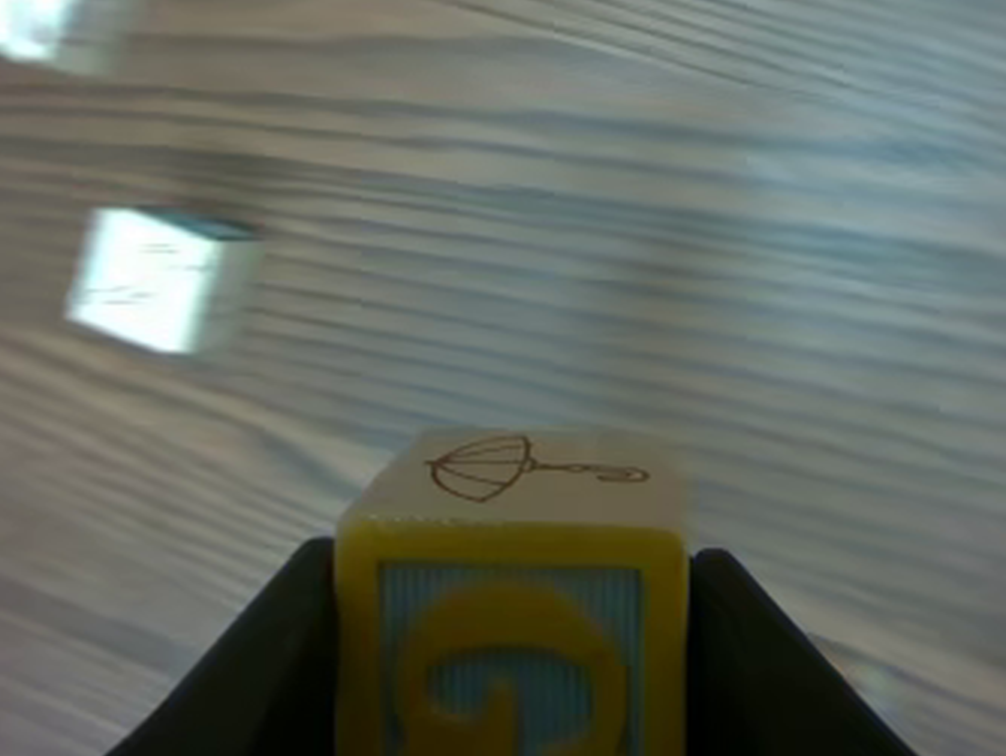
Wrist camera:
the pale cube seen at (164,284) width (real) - 41mm
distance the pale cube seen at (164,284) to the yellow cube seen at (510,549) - 186mm
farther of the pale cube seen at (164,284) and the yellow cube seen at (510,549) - The pale cube
